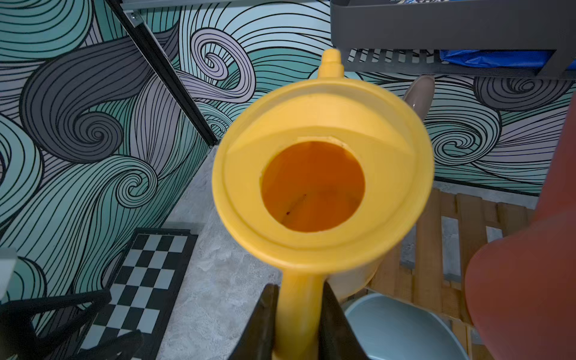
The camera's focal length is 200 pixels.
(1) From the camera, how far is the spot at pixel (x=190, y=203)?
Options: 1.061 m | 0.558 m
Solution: 0.558 m
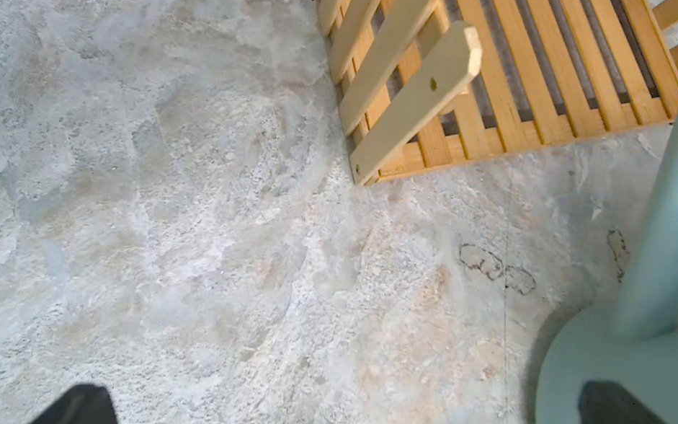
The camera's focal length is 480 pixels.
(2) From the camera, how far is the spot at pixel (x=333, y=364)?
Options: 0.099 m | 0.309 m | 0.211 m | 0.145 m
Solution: 0.309 m
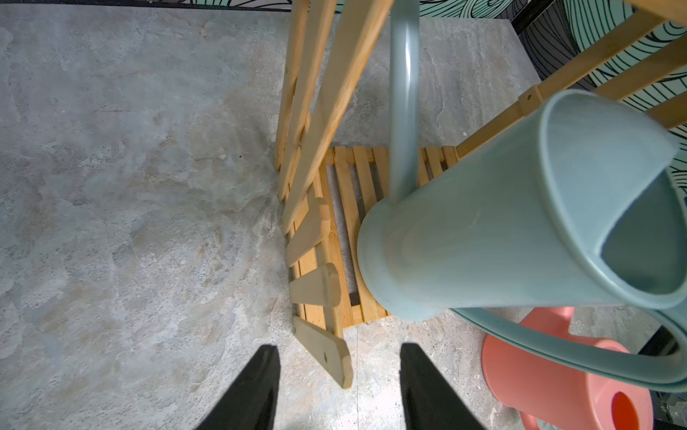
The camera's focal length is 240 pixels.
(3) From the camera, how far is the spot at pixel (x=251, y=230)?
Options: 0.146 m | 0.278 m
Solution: 0.278 m
